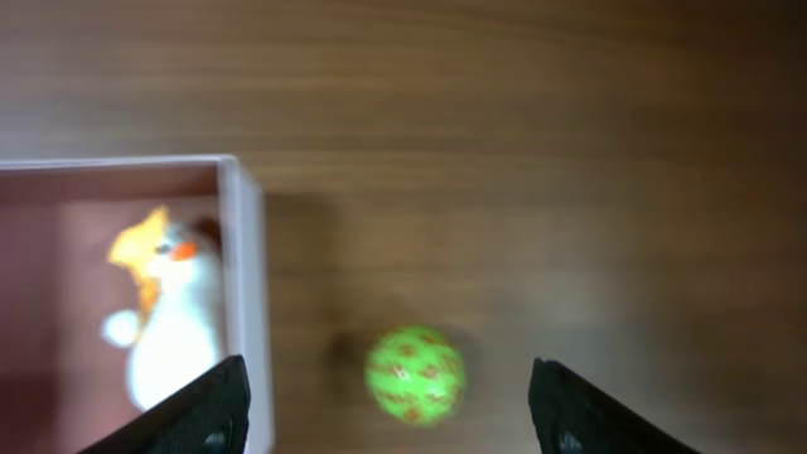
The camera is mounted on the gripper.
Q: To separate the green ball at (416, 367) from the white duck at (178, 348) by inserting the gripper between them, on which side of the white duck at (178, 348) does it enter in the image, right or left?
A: right
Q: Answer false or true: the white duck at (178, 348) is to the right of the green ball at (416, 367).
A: false
